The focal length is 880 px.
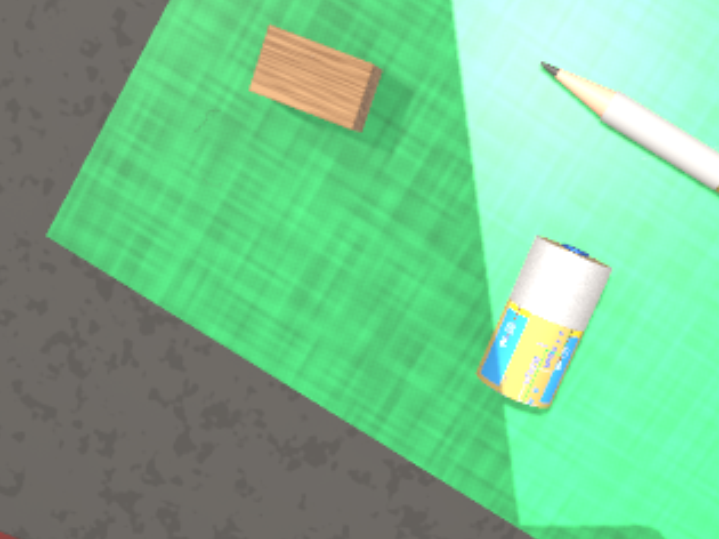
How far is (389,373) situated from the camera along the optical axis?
37.8 centimetres

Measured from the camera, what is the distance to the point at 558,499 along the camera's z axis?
36.8 cm

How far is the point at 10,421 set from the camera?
0.42m

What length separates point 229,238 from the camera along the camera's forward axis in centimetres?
38.5

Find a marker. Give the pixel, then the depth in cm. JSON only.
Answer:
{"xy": [658, 135], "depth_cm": 33.3}

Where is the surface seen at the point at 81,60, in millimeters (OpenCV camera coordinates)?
(-111, -84, 391)

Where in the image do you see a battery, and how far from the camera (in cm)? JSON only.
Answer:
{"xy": [542, 323], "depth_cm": 33.0}

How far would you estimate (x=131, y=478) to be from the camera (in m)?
0.41

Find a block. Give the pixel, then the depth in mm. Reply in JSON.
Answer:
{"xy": [316, 78], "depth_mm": 352}

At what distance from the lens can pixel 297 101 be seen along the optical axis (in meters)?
0.35

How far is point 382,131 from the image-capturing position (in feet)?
1.21

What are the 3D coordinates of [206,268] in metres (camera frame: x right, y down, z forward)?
(-0.063, 0.000, 0.389)

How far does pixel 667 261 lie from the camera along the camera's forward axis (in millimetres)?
349
